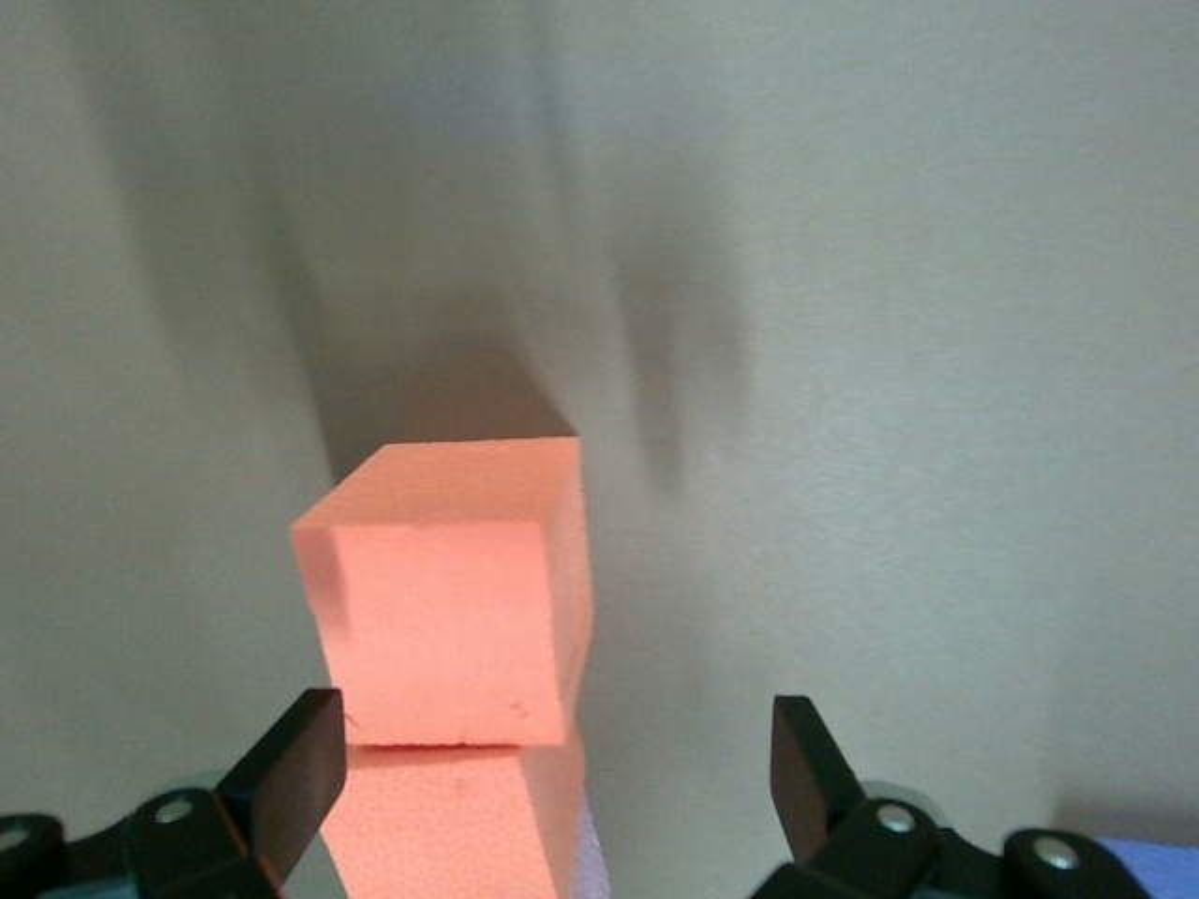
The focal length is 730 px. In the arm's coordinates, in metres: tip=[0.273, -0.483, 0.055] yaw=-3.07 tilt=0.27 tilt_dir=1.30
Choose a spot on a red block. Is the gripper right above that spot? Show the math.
Red block: pixel (459, 583)
Spot straight below the gripper: (559, 731)
Gap right in the image ≈ -0.019 m
Gap up in the image ≈ 0.037 m
Image right, in the arm's axes = (cos(yaw), sin(yaw)) = (cos(-3.07), sin(-3.07)) = (-0.997, -0.072)
Image up, in the arm's axes = (-sin(yaw), cos(yaw)) = (0.072, -0.997)
Move = gap right × image right + gap up × image up = -0.019 × (-0.997, -0.072) + 0.037 × (0.072, -0.997) = (0.022, -0.036) m
New position = tip + move = (0.273, -0.483) + (0.022, -0.036) = (0.295, -0.519) m
Distance to move = √(0.022² + (-0.036)²) = 0.042 m
Lined up (within 0.02 m)? 0.042 ≥ 0.02, so no
